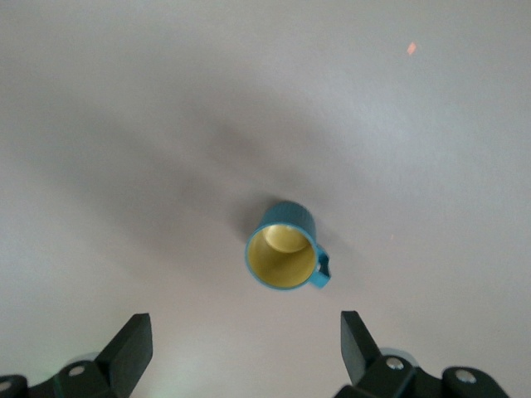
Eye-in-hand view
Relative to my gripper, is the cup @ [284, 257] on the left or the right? Hmm, right.
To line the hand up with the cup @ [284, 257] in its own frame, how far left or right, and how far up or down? Shift 3.7 cm right and 4.8 cm down.
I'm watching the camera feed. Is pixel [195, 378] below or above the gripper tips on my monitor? In the picture, pixel [195, 378] is below the gripper tips.
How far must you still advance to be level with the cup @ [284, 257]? Close to 26.3 cm.
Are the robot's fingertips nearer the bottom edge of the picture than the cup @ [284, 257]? Yes.
